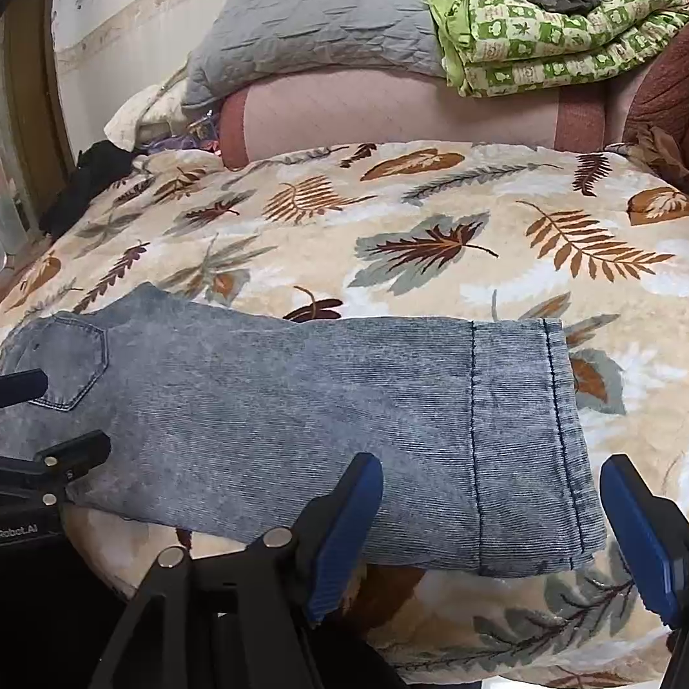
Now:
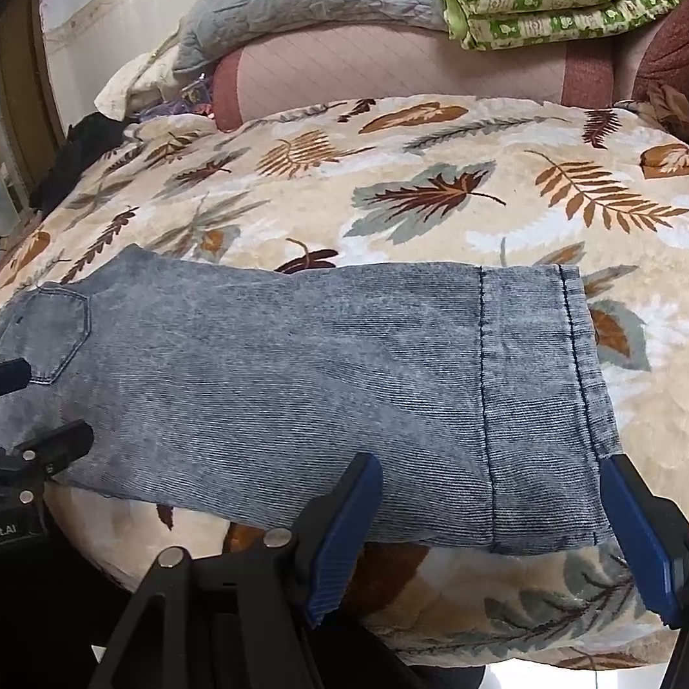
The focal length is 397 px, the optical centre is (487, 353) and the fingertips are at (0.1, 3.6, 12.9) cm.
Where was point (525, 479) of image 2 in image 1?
[508, 511]
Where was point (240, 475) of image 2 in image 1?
[257, 505]
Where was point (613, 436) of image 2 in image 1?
[586, 475]
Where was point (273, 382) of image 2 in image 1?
[287, 424]
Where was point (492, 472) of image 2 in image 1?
[479, 506]
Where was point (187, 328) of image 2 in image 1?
[204, 369]
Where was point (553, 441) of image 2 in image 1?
[534, 479]
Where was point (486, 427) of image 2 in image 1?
[475, 467]
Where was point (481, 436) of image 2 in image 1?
[470, 474]
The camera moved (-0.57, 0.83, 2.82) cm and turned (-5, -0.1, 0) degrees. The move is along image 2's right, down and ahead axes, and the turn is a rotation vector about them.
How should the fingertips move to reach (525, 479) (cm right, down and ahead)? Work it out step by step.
Match in image 1: (508, 511)
Lens distortion: small
With the camera's turn undone = (508, 511) rotated by (5, 0.1, 0) degrees = (508, 472)
Shift in x = 508 - 525 = -17 px
Pixels from centre = 508 - 487 = 21 px
Depth = (focal length * move right - pixels from centre * move ahead) / shift = (397 * (-0.57) - 21 * 2.82) / (-17) = (-226.29 - 59.22) / (-17) = -285.51 / (-17) = 16.8 cm
Right of the camera ≈ 1.7 cm
Down from the camera ≈ 5.5 cm
From the fingertips = (right, down, depth) - fingertips = (1.7, 5.5, 16.8) - (0.1, 3.6, 12.9) = (1.6, 1.9, 3.9) cm
If I closed now, would that point be between the fingertips? no
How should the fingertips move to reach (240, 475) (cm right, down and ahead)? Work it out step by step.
Match in image 1: (257, 505)
Lens distortion: large, but it mostly cancels out here
With the camera's turn undone = (257, 505) rotated by (5, 0.1, 0) degrees = (265, 466)
Shift in x = 265 - 240 = 25 px
Pixels from centre = 265 - 487 = -222 px
Depth = (focal length * move right - pixels from centre * move ahead) / shift = (397 * (-0.57) - (-222) * 2.82) / 25 = (-226.29 - (-626.04)) / 25 = 399.75 / 25 = 16.0 cm
Right of the camera ≈ -12.1 cm
Down from the camera ≈ 6.0 cm
From the fingertips = (right, down, depth) - fingertips = (-12.1, 6.0, 16.0) - (0.1, 3.6, 12.9) = (-12.2, 2.4, 3.1) cm
If I closed now, would that point be between the fingertips? no
